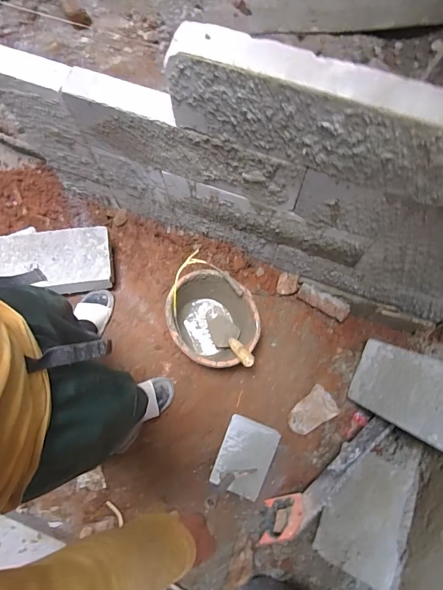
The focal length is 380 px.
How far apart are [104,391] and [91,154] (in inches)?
30.41

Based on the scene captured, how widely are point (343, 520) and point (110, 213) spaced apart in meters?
1.218

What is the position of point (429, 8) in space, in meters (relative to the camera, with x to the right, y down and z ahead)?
(0.862, -1.186, 1.583)

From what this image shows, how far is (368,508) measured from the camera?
101.8cm

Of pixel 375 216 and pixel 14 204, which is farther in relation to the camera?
pixel 14 204

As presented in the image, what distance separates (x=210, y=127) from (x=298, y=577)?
3.966ft

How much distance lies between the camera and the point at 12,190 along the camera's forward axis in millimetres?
1453

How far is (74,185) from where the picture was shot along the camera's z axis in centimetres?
135.7

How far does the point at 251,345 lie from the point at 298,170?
502mm

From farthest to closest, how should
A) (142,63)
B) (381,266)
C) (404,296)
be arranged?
(142,63) > (404,296) > (381,266)

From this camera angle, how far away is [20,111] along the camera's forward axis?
101.6cm

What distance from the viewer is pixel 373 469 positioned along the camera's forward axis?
1.079 meters

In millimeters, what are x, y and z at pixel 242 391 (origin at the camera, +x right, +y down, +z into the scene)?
(68, 316, 1248)

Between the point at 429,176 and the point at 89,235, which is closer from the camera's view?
the point at 429,176

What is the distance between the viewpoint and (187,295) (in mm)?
1223

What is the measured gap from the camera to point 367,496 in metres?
1.031

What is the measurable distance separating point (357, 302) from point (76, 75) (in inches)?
42.55

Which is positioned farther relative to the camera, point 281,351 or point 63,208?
point 63,208

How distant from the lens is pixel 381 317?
1414 mm

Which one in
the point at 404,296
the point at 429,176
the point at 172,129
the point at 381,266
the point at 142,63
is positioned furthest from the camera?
the point at 142,63

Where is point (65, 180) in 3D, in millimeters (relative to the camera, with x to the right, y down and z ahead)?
(-548, -401, 1343)

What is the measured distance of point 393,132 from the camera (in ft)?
2.111

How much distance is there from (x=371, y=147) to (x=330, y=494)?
91.6 centimetres
